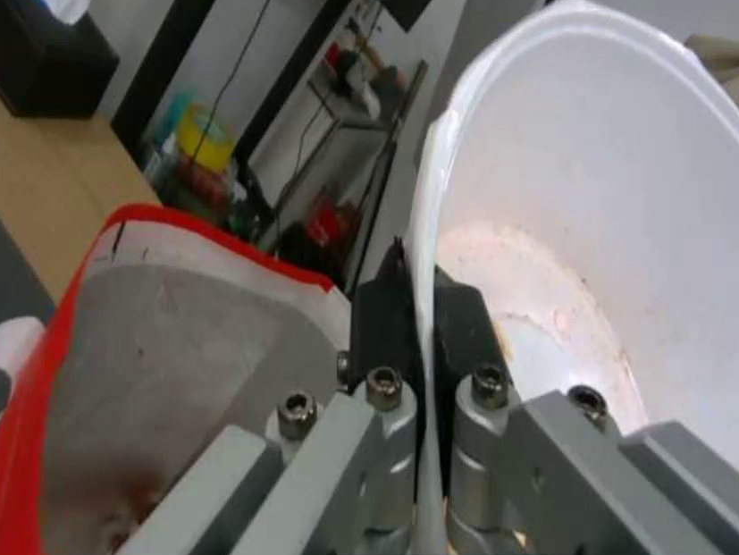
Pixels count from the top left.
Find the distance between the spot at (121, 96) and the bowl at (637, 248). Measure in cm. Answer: 97.7 centimeters
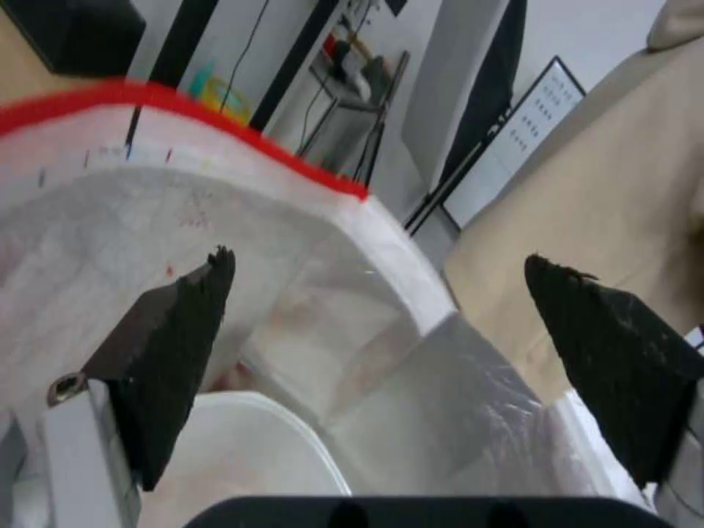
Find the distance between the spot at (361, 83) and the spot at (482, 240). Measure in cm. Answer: 146.5 centimeters
